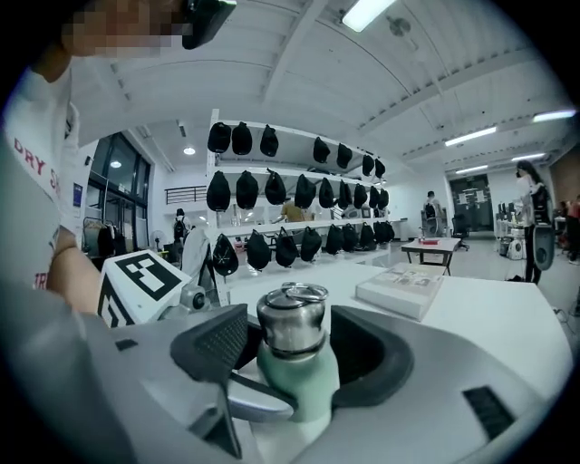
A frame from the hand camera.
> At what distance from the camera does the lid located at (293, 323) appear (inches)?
3.6 inches
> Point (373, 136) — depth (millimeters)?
2308 millimeters
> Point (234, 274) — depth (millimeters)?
1017 millimeters
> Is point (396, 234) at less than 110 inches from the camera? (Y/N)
N
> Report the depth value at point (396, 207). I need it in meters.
4.258 meters
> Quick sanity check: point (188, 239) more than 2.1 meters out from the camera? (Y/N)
N
